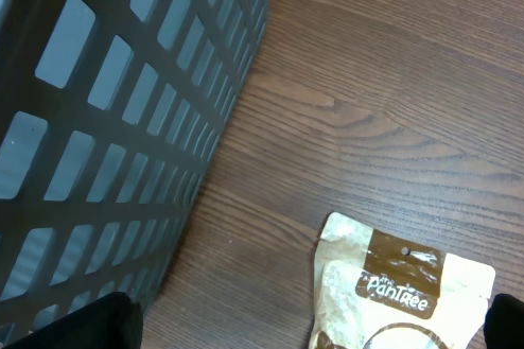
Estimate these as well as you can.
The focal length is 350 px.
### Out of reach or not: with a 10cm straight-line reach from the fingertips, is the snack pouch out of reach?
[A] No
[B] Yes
[B]

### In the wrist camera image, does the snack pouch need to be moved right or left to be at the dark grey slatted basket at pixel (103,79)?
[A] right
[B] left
[B]

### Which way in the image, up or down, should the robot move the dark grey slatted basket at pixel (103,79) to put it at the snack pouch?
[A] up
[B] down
[B]

